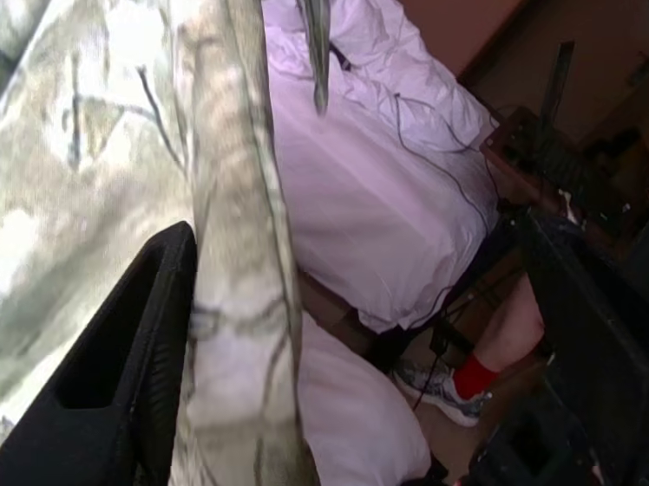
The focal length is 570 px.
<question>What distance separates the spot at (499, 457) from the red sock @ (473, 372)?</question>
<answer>1.15 m</answer>
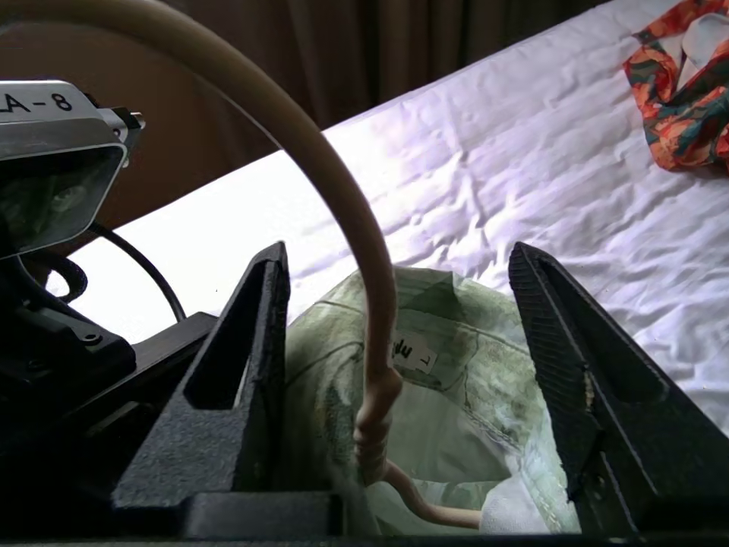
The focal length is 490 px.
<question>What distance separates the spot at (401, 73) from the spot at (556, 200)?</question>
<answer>0.98 m</answer>
